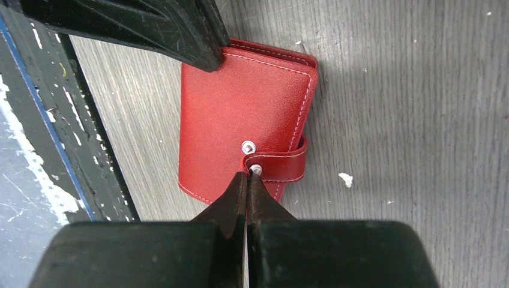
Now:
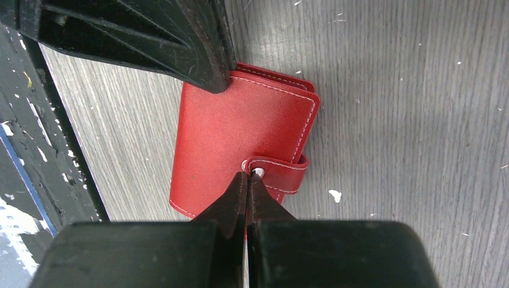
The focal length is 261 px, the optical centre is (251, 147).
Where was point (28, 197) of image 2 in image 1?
[68, 178]
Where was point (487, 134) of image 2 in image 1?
out of view
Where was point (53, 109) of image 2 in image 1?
[83, 96]
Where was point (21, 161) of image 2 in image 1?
[62, 145]
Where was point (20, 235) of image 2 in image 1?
[64, 213]
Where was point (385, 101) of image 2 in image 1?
[396, 67]
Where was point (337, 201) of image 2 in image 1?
[348, 185]
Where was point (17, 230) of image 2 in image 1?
[63, 208]
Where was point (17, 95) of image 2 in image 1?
[56, 85]
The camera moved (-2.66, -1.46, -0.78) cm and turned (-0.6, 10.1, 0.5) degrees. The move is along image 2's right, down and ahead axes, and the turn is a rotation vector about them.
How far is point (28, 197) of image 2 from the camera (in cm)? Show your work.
Match in image 1: (68, 178)
Lens distortion: small
With the camera's turn undone = (68, 178) rotated by (0.6, -10.1, -0.5) degrees = (-11, 182)
Shift in x = -11 - 28 = -39 px
Pixels from centre = -11 - 251 = -262 px
Depth = (focal length * move right - pixels from centre * move ahead) / shift = (261 * (-2.66) - (-262) * (-0.78)) / (-39) = (-694.26 - 204.36) / (-39) = -898.62 / (-39) = 23.0 cm
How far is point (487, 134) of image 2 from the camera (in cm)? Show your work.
Match in image 1: out of view, so can't triangulate
Depth: about 13.6 cm
